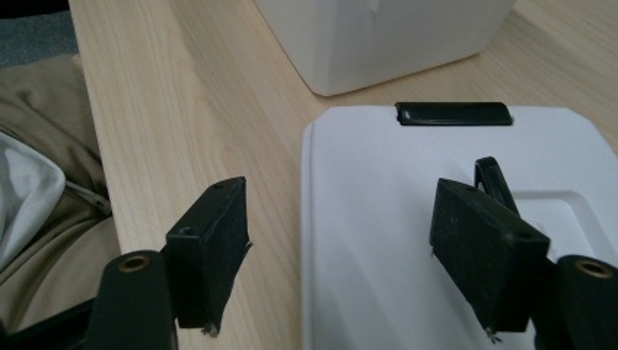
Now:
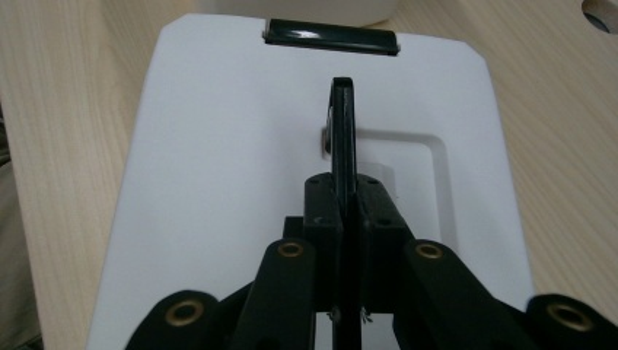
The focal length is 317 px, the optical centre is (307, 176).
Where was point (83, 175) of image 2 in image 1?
hidden
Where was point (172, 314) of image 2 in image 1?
on the gripper
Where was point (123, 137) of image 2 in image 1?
hidden
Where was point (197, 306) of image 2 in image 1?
on the gripper
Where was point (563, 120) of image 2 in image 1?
out of view
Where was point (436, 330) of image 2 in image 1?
on the gripper
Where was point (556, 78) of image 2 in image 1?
out of view
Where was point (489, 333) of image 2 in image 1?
on the gripper
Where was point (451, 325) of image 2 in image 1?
on the gripper
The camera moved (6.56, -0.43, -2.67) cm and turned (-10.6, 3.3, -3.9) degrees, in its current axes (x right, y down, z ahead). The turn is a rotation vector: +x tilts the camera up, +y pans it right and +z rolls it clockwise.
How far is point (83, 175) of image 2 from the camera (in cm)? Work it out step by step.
In image 1: hidden, so can't triangulate
Depth by eye ≈ 19.5 cm
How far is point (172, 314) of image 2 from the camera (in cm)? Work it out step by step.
In image 1: it moves with the camera, so can't triangulate
Depth by eye ≈ 5.6 cm
